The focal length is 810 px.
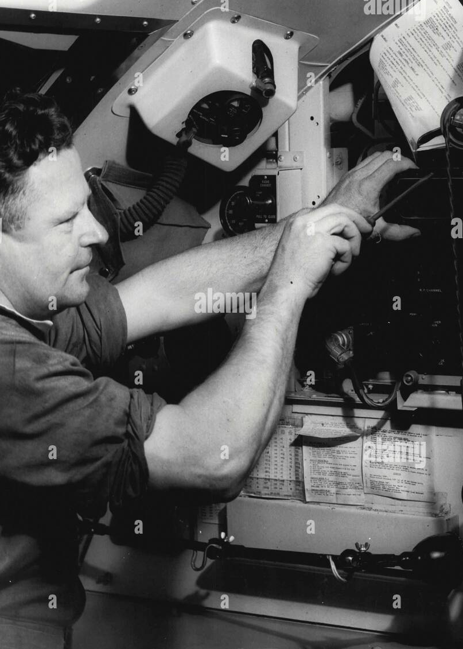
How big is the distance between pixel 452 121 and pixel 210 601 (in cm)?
146

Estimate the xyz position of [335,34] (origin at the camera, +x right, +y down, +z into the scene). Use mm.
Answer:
(258, -717, 2002)

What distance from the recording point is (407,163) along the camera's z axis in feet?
6.21

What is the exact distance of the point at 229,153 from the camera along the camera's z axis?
2109 mm

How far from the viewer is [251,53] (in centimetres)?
197

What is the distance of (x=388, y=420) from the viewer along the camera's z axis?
2077 mm

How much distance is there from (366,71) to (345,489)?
3.60ft

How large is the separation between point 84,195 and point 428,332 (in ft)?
2.95

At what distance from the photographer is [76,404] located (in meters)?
1.40

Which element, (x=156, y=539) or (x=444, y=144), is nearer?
(x=444, y=144)

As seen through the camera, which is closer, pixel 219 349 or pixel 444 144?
pixel 444 144

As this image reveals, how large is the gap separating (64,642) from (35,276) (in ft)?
2.65

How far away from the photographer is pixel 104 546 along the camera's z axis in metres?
2.47

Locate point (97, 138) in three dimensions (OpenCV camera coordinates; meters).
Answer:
(-0.36, -0.50, 2.18)

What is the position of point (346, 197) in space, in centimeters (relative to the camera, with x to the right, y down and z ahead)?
(27, -29, 188)

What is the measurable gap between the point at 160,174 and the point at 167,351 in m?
0.49

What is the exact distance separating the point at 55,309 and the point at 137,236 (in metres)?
0.53

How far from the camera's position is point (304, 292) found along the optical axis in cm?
160

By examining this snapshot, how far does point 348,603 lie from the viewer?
2.15 meters

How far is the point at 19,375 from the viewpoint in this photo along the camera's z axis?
54.1 inches
